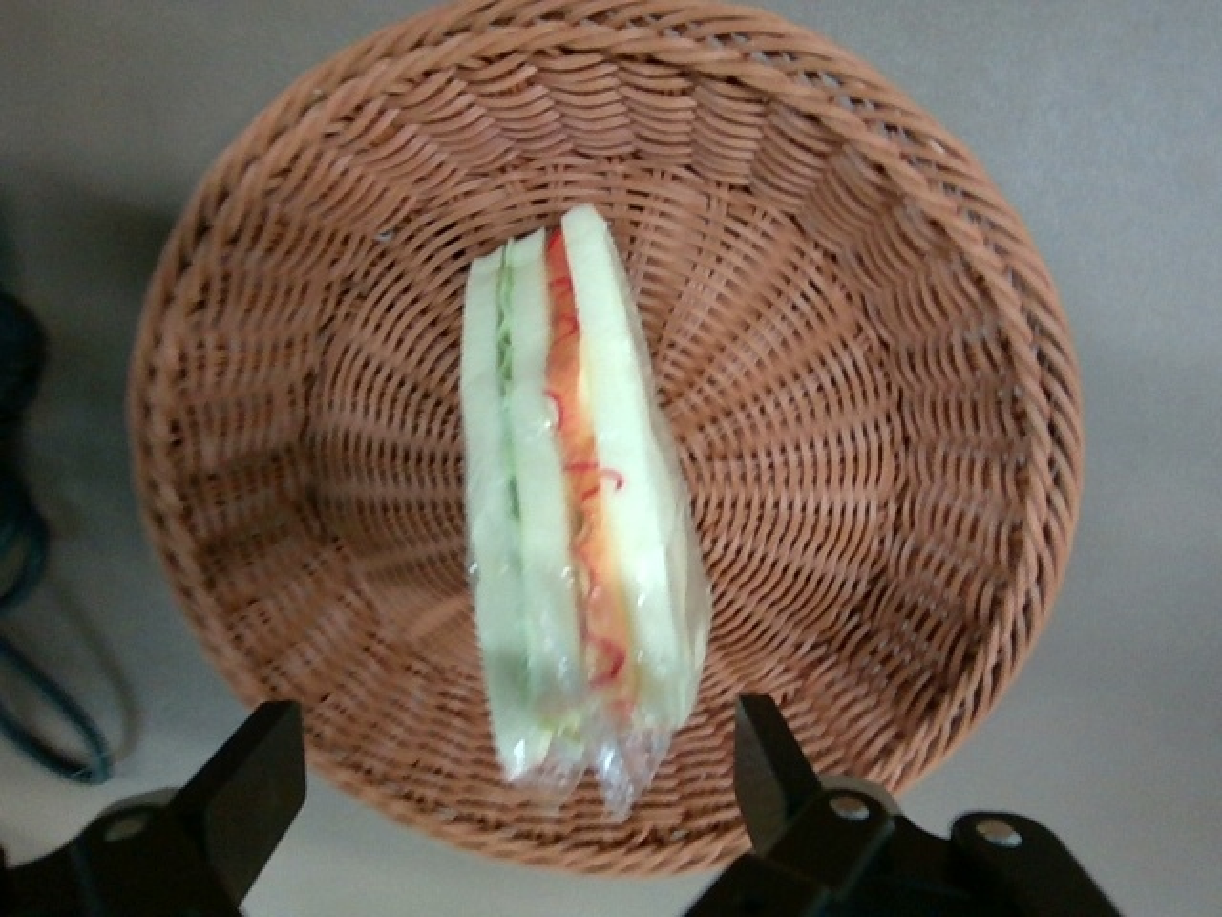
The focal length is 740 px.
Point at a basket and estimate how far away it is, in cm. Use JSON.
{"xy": [860, 335], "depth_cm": 24.7}
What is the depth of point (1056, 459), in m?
0.21
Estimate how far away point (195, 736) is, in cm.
34.8
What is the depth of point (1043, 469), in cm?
20.9
